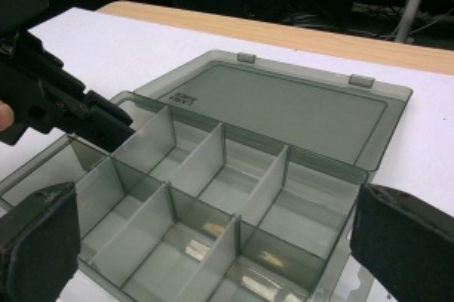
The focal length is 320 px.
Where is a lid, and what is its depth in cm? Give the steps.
Position in the image: (325, 111)
Edges: (188, 63), (392, 130)
Size in the image = sqrt((392 - 188)^2 + (130 - 63)^2) = 215 px
Physical size: about 20.4 cm
Depth = focal length * physical size / size in the image = 320 * 20.4 / 215 = 30.4 cm
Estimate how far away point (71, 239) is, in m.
0.085
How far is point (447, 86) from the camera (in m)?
0.279
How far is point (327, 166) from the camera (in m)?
0.191
